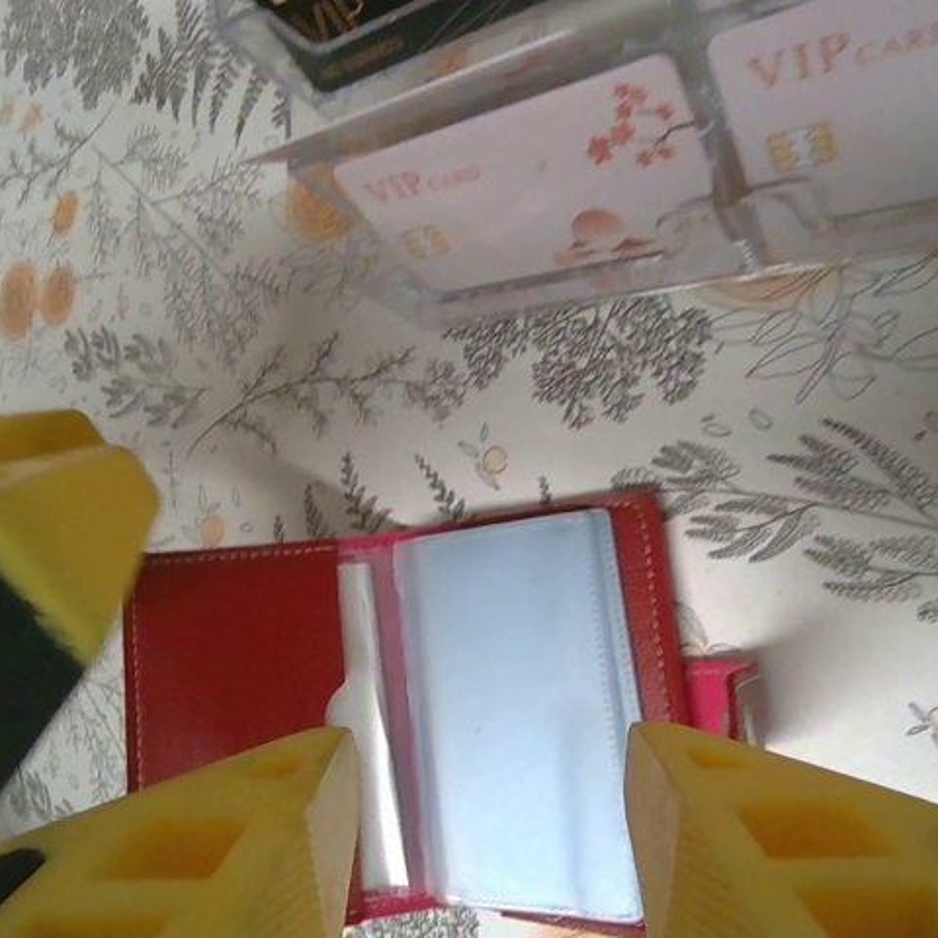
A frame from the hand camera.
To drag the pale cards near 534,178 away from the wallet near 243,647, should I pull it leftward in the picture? no
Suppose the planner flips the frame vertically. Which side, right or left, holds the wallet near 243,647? left
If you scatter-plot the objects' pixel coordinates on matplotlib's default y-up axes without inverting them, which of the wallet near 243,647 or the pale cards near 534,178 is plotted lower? the pale cards
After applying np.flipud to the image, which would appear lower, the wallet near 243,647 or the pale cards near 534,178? the pale cards
